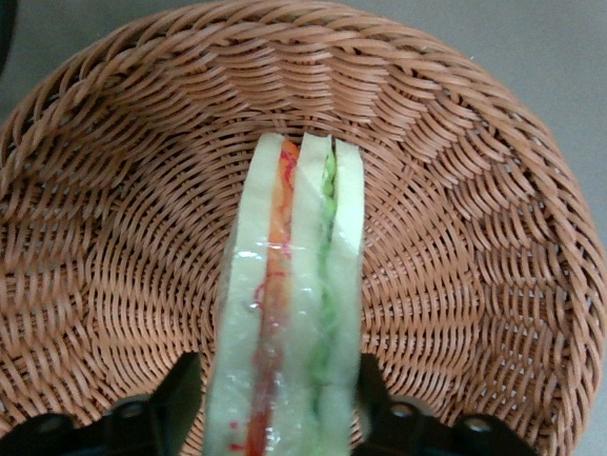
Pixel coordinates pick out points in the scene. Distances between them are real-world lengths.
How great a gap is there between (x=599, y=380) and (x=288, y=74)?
19.1cm

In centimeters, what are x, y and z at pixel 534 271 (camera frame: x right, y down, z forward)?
(10.6, 2.0, 18.3)

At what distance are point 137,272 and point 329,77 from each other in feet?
0.46

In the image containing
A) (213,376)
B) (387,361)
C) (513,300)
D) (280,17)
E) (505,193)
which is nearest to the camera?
(213,376)

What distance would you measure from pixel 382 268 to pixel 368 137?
0.07 meters

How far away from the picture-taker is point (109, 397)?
234 mm

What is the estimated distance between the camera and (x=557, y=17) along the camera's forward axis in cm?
20.1

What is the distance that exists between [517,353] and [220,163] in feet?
0.58

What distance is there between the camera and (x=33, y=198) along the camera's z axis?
18.5cm

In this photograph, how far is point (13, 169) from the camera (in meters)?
0.17

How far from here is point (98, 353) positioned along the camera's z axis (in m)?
0.23

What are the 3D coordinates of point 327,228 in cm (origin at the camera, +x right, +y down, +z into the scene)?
(1.0, 0.0, 16.2)

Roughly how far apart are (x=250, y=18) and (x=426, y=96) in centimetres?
7.5

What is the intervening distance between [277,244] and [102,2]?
15.7 cm

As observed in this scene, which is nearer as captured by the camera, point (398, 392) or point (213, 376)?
point (213, 376)

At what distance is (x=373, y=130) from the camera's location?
0.660ft

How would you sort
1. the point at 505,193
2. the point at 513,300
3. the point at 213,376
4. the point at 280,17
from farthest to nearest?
the point at 513,300 → the point at 505,193 → the point at 280,17 → the point at 213,376

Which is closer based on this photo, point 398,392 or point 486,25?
point 486,25

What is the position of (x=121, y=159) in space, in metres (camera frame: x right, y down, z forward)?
(-0.090, -0.034, 0.203)

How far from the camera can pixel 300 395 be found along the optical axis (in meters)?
0.12

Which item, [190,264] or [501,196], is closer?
[501,196]

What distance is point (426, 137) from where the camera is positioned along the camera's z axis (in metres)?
0.19

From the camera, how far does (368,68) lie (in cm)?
16.5
